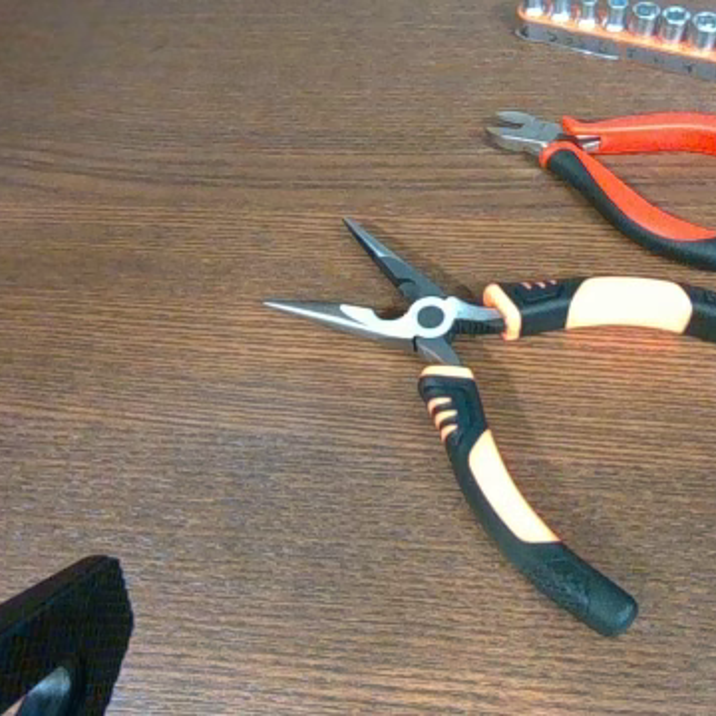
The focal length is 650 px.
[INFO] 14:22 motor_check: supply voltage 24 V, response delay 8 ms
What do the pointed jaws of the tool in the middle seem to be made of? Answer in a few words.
Metal, probably steel

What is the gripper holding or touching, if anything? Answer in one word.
Nothing

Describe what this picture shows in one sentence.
Open long-nose pliers, red and black cutters and a row of sockets lie on a brown wood-grain surface, with part of a black gripper at the lower left.

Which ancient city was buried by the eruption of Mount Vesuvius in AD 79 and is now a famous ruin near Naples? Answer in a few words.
Pompeii

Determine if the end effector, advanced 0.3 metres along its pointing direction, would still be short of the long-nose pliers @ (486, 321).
no

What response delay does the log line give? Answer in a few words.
8 ms

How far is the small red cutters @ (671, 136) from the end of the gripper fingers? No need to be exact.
approx. 0.22 metres

